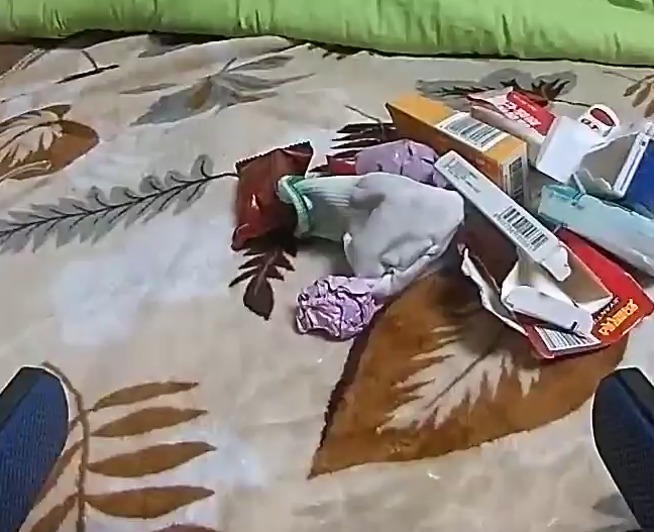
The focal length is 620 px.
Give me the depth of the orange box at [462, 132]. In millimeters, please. 356 millimeters
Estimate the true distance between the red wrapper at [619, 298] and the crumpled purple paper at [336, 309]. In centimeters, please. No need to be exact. 13 centimeters
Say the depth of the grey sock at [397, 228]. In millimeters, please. 278 millimeters
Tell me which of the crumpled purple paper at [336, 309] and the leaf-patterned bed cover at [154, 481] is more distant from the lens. the crumpled purple paper
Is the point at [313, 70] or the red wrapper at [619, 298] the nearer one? the red wrapper at [619, 298]
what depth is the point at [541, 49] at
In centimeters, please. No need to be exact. 56 centimeters
